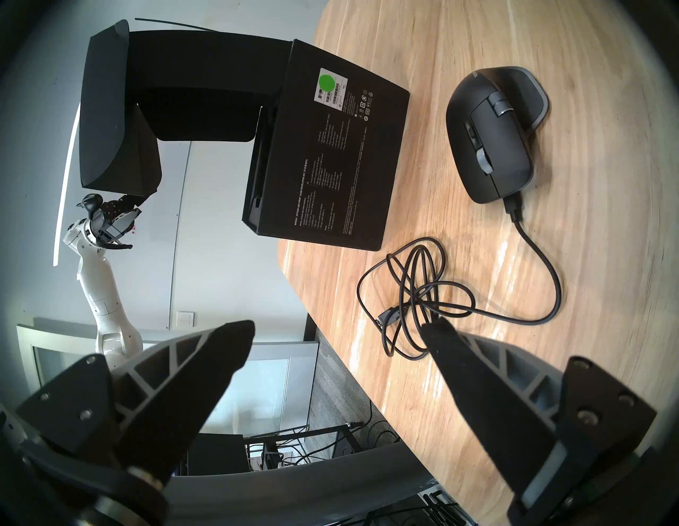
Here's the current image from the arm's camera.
Determine the physical width of the black mouse. Use a full sentence.
=> The black mouse is approximately 6.5 centimeters in width.
